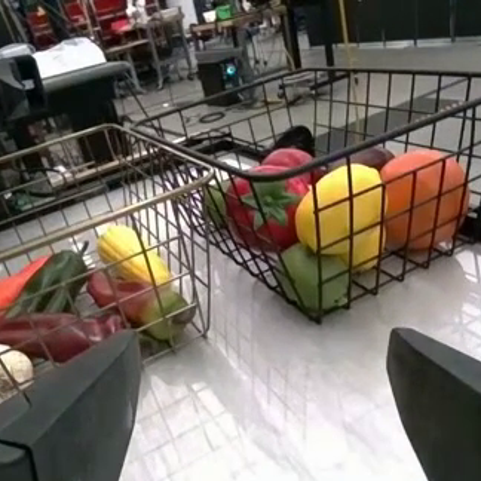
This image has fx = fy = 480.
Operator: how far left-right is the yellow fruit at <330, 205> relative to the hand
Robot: Right: 62 millimetres
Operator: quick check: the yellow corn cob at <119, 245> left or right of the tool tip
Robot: Left
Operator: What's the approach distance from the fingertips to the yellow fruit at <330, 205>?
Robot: Approx. 199 millimetres
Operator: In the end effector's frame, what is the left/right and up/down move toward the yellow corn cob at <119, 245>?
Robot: Left: 99 millimetres, down: 80 millimetres
